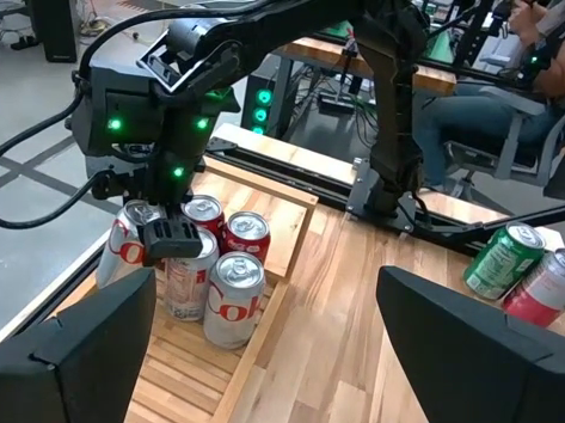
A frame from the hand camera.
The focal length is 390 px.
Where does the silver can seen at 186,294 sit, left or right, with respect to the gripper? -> Left.
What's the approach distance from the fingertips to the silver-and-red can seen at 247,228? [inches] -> 14.2 inches.
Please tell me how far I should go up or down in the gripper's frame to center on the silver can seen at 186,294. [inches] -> 7.9 inches down.
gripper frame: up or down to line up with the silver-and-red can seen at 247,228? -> Down.
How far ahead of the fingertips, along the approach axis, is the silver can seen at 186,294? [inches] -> 13.0 inches.
